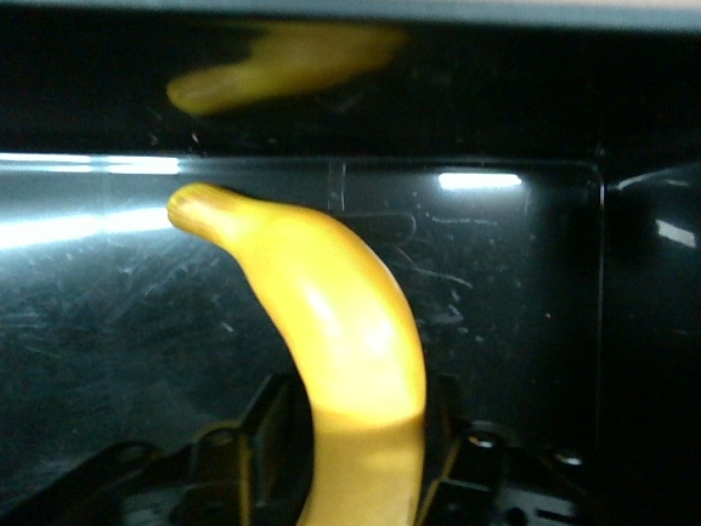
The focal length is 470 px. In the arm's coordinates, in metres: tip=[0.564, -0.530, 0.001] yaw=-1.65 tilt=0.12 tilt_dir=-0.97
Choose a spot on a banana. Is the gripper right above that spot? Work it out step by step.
Banana: pixel (298, 57)
Going straight down, the gripper lands at: (363, 417)
Gap right in the picture ~ -0.013 m
Gap up in the picture ~ 0.095 m
Picture right, in the arm's axes = (cos(yaw), sin(yaw)) = (cos(-1.65), sin(-1.65)) = (-0.079, -0.997)
Picture up, in the arm's axes = (-sin(yaw), cos(yaw)) = (0.997, -0.079)
Move = gap right * picture right + gap up * picture up = -0.013 * (-0.079, -0.997) + 0.095 * (0.997, -0.079) = (0.096, 0.005) m
Goal = tip + move = (0.564, -0.530) + (0.096, 0.005) = (0.660, -0.525) m
Distance to move = sqrt(0.096**2 + 0.005**2) = 0.096 m
Lined up (within 0.02 m)? 0.096 >= 0.02, so no
